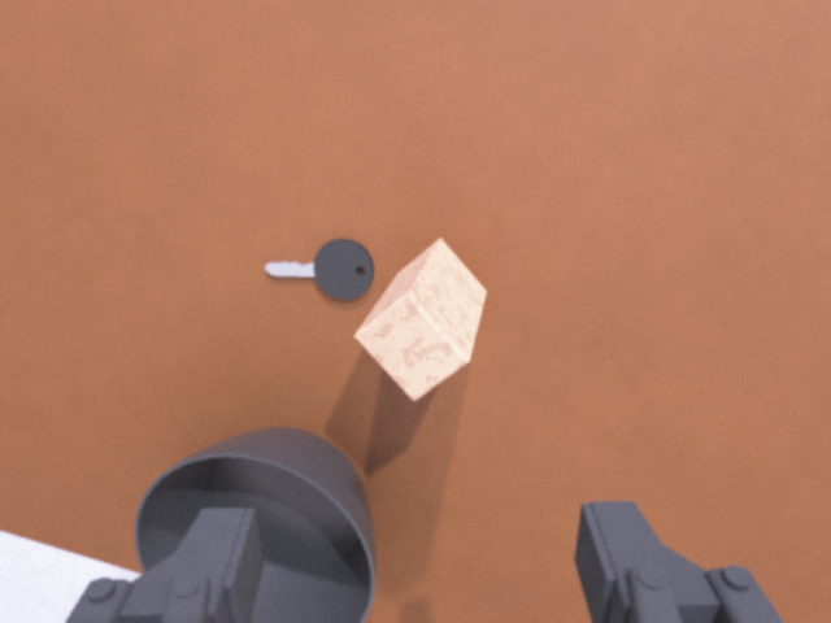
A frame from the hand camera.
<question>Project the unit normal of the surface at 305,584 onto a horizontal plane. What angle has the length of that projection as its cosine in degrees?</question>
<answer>21</answer>
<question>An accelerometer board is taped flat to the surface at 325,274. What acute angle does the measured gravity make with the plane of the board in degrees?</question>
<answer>90</answer>
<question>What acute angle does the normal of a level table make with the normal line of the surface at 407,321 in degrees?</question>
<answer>0</answer>
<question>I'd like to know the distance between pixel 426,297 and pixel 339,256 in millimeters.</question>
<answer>75</answer>
